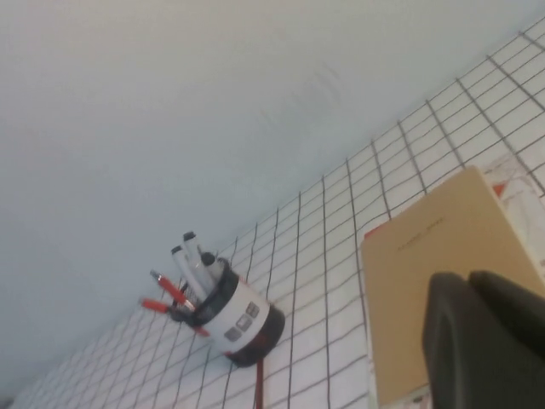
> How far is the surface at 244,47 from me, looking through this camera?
about 722 millimetres
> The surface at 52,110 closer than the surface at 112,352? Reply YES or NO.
YES
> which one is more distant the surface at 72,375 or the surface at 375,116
the surface at 72,375
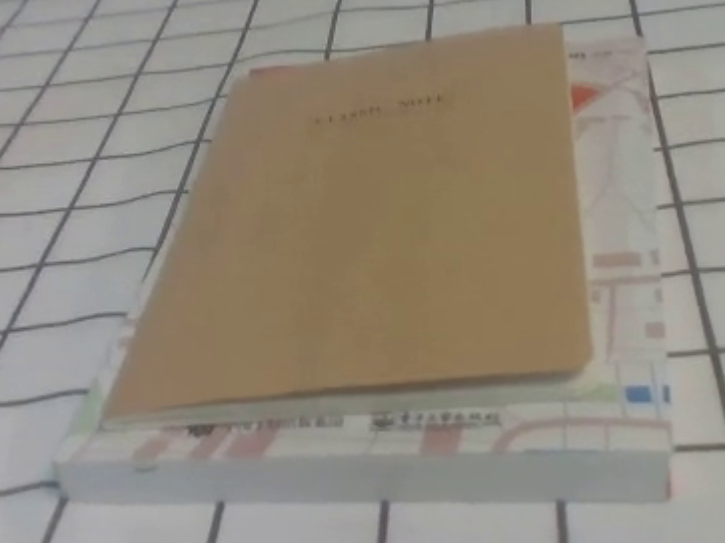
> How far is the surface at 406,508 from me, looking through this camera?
about 332 millimetres
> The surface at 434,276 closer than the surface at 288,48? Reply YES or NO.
YES
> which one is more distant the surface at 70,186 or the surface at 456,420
the surface at 70,186
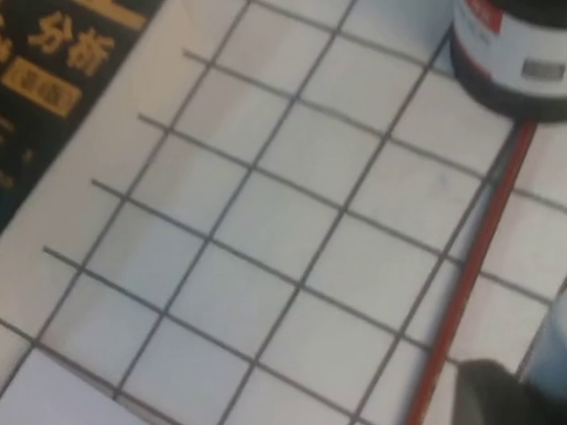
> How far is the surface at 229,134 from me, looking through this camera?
about 404 millimetres
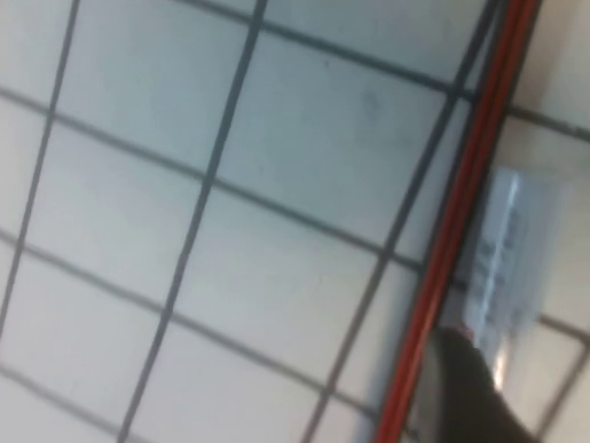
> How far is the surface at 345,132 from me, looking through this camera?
about 179 millimetres
